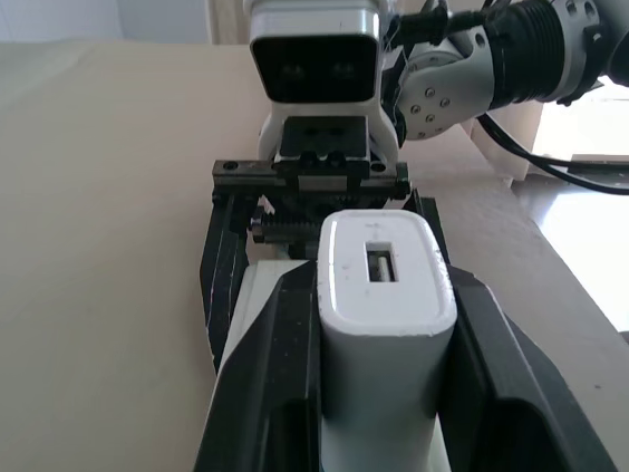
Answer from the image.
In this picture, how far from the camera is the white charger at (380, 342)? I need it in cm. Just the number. 6.6
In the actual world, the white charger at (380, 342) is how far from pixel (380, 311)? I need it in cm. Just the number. 0.5
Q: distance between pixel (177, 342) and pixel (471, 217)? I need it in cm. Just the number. 16.7
